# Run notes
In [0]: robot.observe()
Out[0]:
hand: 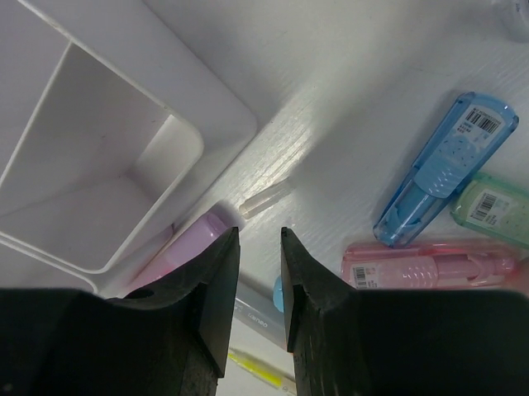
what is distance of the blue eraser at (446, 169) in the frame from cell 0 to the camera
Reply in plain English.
It's roughly 14.9 cm from the lens.

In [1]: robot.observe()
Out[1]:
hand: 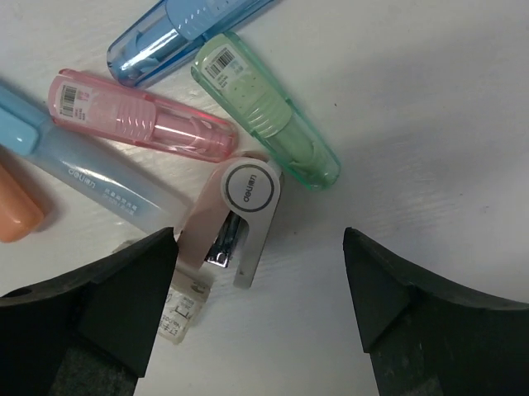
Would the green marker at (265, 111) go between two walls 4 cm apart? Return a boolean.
true

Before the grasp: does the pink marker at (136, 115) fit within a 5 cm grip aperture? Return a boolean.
true

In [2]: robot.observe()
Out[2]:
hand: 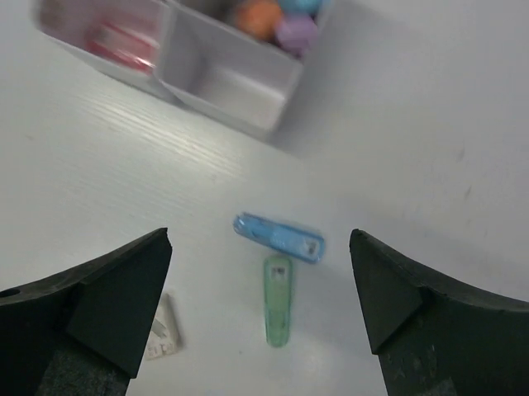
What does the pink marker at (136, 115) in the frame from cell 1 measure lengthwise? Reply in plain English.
Best guess, 8.7 cm.

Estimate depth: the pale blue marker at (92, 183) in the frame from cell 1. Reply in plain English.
15.4 cm or so.

